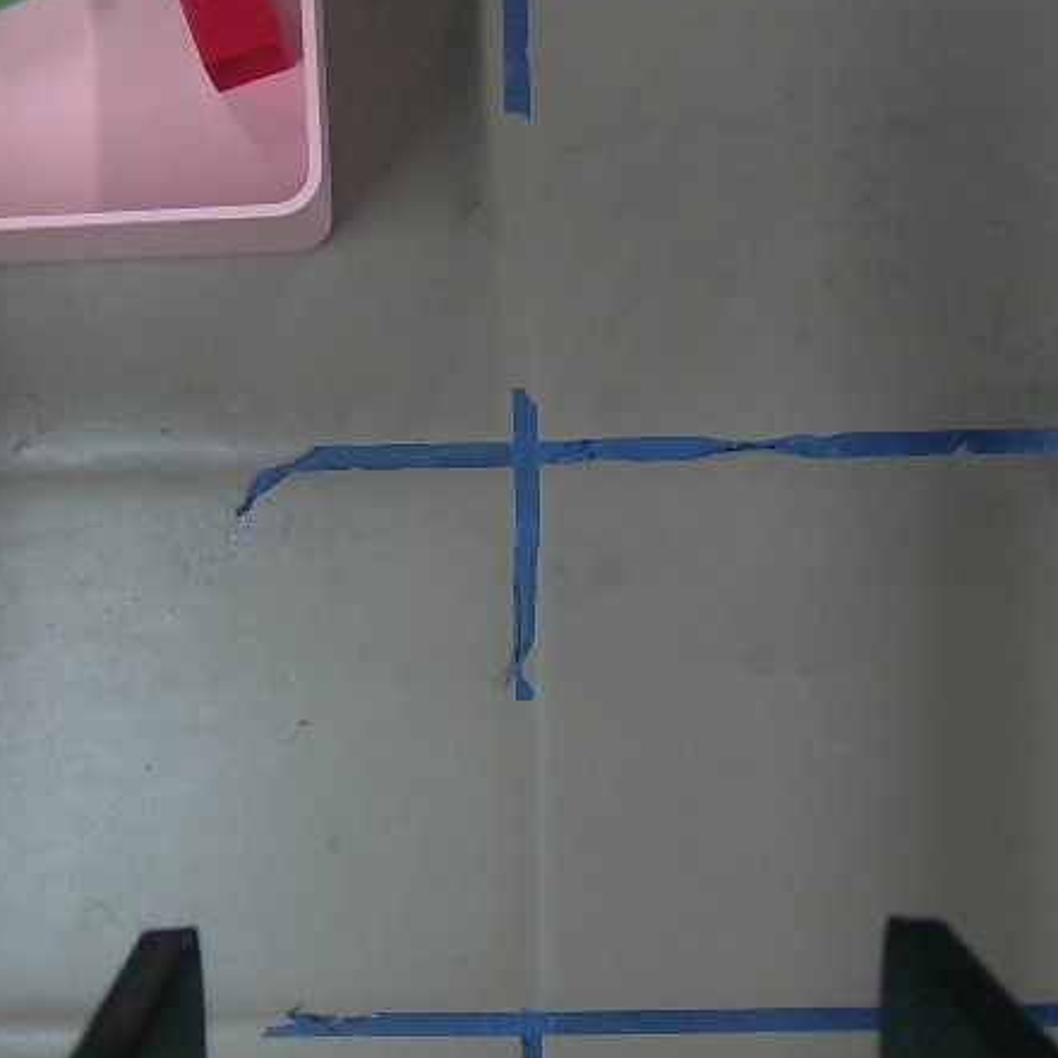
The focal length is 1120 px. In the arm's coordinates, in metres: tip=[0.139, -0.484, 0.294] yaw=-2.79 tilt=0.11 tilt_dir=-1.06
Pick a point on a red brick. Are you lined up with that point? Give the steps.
Red brick: pixel (238, 25)
Going straight down, the gripper lands at: (499, 685)
Error right in the picture ≈ -0.092 m
Error up in the picture ≈ 0.252 m
Picture right, in the arm's axes = (cos(yaw), sin(yaw)) = (cos(-2.79), sin(-2.79)) = (-0.939, -0.344)
Picture up, in the arm's axes = (-sin(yaw), cos(yaw)) = (0.344, -0.939)
Move = error right × picture right + error up × picture up = -0.092 × (-0.939, -0.344) + 0.252 × (0.344, -0.939) = (0.173, -0.205) m
Goal = tip + move = (0.139, -0.484) + (0.173, -0.205) = (0.312, -0.689) m
Distance to move = √(0.173² + (-0.205)²) = 0.268 m
Lined up (within 0.02 m)? 0.268 ≥ 0.02, so no
